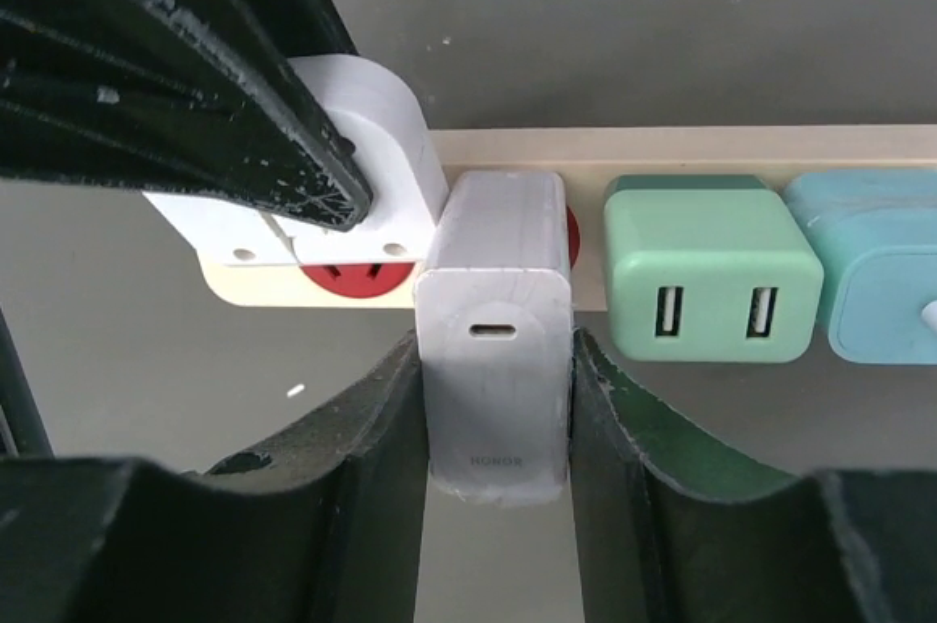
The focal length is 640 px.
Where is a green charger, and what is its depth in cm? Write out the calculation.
Location: (713, 265)
Endpoints: (606, 269), (823, 269)
Span in pixels = 823 − 606 = 217 px
Physical span ≈ 4.1 cm
Depth = focal length × physical span ÷ span in pixels = 640 × 4.1 ÷ 217 = 12.1 cm
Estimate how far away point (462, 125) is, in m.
0.23
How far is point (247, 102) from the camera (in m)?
0.10
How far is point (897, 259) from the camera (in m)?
0.12
